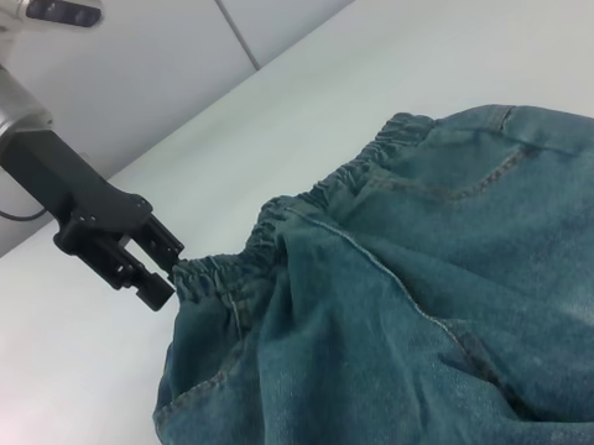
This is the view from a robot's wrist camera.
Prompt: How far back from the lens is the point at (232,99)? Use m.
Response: 0.822

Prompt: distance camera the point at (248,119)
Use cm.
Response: 75.1

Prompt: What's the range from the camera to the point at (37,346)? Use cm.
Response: 60.1

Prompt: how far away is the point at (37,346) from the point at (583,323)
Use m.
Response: 0.431

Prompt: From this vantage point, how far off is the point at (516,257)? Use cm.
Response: 39.1

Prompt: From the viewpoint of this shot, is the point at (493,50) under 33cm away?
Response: No

